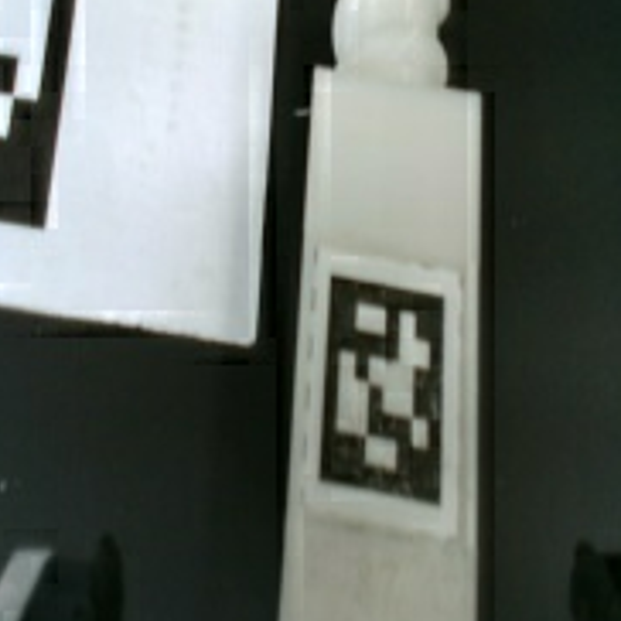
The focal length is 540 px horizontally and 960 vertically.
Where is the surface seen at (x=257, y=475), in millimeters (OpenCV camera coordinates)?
(-11, 20, 117)

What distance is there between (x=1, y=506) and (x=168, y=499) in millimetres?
35

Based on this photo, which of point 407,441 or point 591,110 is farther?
point 591,110

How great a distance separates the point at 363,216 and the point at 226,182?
44mm

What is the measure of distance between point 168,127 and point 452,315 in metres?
0.073

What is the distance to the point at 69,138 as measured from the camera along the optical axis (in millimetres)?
128

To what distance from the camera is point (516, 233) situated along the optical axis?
0.127 metres

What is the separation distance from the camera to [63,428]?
0.118 meters

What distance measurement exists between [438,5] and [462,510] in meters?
0.058

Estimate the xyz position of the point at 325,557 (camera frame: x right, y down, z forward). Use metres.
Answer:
(0.002, 0.022, 0.086)

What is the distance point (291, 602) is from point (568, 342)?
0.076m

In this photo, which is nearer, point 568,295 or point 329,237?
point 329,237

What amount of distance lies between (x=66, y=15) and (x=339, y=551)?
0.102m

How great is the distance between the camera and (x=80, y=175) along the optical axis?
12.7 cm

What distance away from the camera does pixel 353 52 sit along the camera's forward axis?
4.26 inches

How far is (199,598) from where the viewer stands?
11.3cm

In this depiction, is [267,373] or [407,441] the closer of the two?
[407,441]

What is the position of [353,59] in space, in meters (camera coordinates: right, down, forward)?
(0.009, -0.028, 0.108)

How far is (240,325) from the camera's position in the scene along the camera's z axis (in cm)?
12.2

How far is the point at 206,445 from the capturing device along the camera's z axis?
0.118m

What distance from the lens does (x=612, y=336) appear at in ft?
0.405
